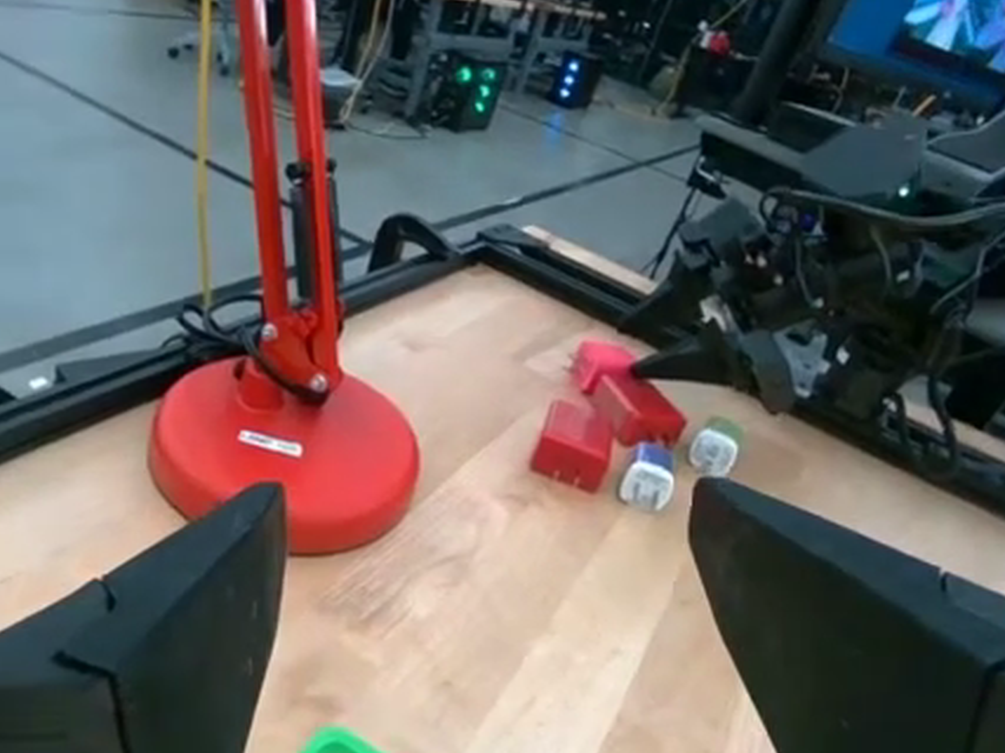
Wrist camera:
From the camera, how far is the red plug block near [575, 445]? Roughly 471 mm.
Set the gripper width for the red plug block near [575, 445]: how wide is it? That'd be about 42 mm.
